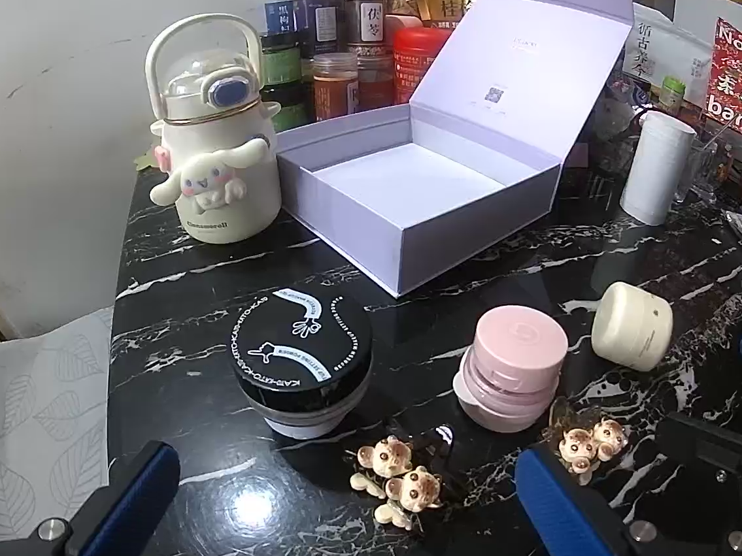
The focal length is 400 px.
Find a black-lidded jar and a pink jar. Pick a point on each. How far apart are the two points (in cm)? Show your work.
Black-lidded jar: pixel (301, 343), depth: about 17.7 cm
Pink jar: pixel (505, 384), depth: about 18.7 cm
Difference in the image plane: about 10.0 cm
Depth difference = 18.7 - 17.7 = 1.0 cm
Straight-line distance = sqrt(difference in the image plane^2 + depth difference^2) = sqrt(10.0^2 + 1.0^2) = 10.0 cm
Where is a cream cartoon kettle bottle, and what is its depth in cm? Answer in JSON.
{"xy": [214, 127], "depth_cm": 26.0}
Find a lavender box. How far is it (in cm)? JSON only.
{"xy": [414, 187], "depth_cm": 40.3}
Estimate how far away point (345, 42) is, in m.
0.479
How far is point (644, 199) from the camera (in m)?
0.361
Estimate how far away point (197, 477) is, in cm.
19.9
